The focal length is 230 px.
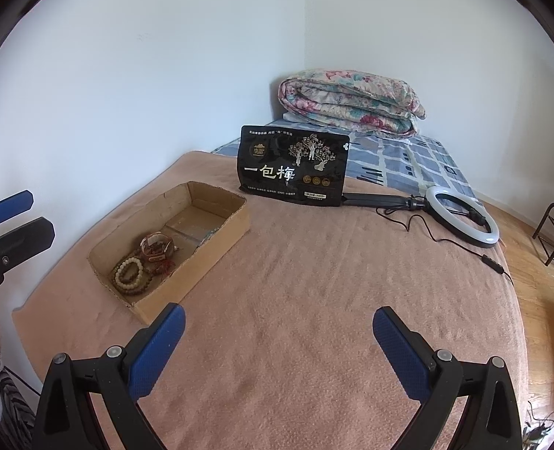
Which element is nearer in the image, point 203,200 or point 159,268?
point 159,268

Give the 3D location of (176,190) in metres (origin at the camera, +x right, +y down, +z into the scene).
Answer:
(-0.205, -0.072, 0.426)

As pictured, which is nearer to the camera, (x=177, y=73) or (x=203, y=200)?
(x=203, y=200)

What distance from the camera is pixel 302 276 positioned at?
33.1 centimetres

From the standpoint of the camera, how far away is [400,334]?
78mm

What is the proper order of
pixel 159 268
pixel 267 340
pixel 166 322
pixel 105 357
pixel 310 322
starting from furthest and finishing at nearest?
pixel 159 268 → pixel 310 322 → pixel 267 340 → pixel 166 322 → pixel 105 357

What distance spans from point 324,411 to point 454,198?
66.4 cm

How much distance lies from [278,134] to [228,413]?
1.586 ft

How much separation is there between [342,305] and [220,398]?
19.9cm

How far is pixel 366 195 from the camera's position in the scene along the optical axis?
470 millimetres

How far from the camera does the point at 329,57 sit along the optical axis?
1214 mm

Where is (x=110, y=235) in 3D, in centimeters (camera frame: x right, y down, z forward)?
(-28.6, 1.3, 31.5)

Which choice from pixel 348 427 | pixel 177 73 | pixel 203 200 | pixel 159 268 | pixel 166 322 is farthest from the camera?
pixel 177 73

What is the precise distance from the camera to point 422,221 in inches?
17.32

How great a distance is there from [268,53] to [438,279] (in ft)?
3.896

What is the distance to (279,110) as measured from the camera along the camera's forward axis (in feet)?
3.941

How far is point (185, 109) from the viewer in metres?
0.627

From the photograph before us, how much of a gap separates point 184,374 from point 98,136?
0.541 meters

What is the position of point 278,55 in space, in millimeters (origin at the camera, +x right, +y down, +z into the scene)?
(10, -943, 997)

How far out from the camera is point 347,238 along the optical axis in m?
0.396

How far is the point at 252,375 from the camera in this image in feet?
0.704

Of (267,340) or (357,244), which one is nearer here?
(267,340)

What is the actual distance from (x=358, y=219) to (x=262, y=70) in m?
0.916
